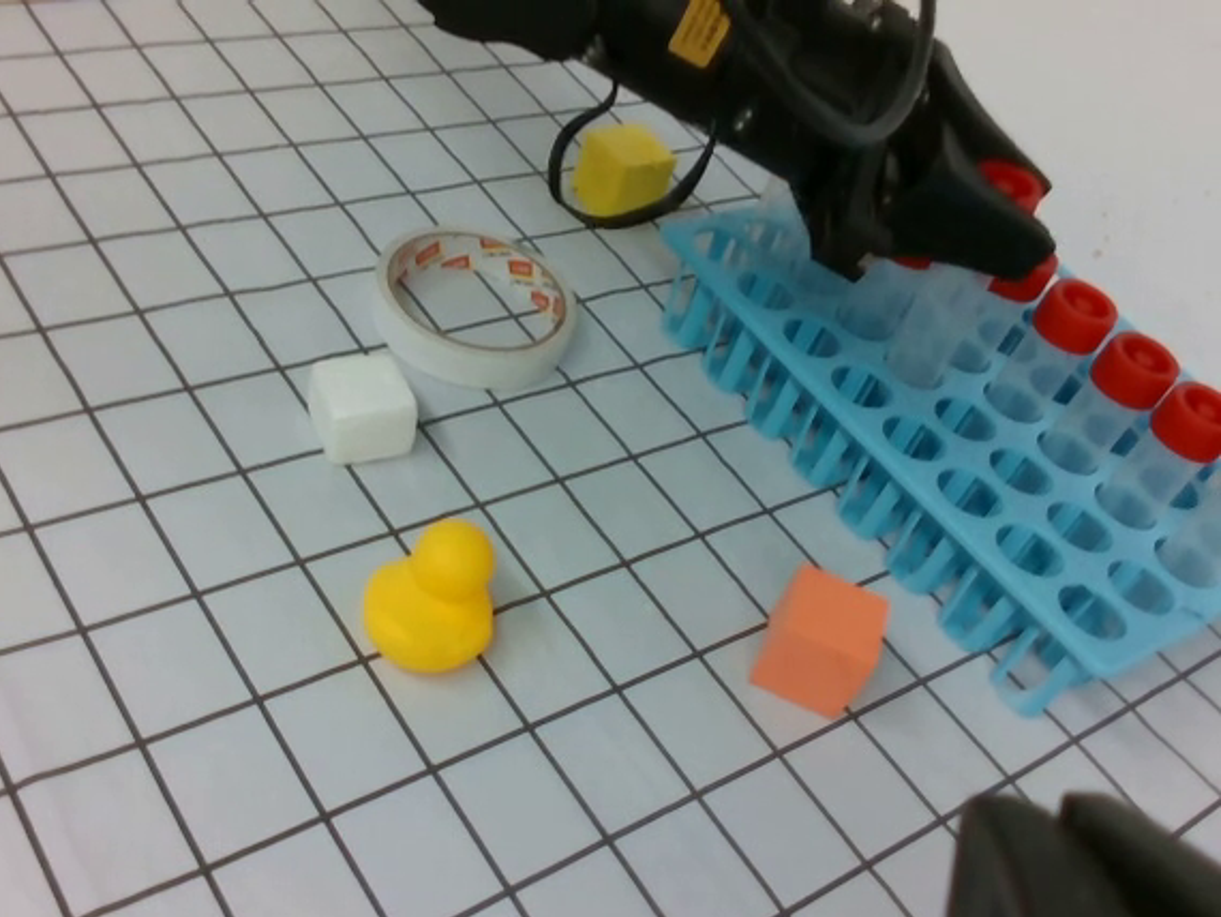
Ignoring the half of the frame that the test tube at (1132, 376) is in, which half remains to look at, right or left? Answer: Left.
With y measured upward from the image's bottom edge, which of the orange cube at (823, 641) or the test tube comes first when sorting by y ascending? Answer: The orange cube.
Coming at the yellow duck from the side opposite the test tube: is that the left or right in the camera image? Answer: Left.
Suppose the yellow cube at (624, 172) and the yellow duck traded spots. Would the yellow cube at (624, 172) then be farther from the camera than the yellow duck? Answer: No.
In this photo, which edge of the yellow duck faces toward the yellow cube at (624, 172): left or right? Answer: Right.
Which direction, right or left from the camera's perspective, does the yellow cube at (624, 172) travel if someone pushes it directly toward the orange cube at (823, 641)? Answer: Right.
